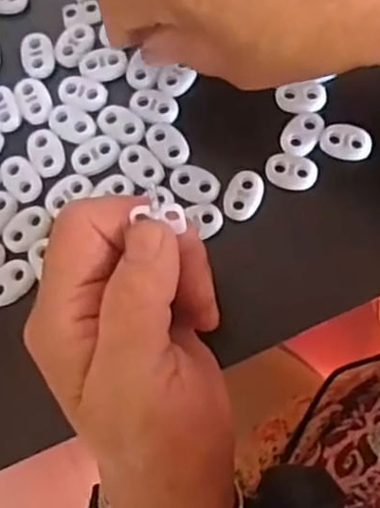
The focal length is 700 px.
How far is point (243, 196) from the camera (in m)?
0.30
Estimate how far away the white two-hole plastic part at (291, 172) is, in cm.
30.9
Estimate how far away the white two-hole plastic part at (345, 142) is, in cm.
31.3
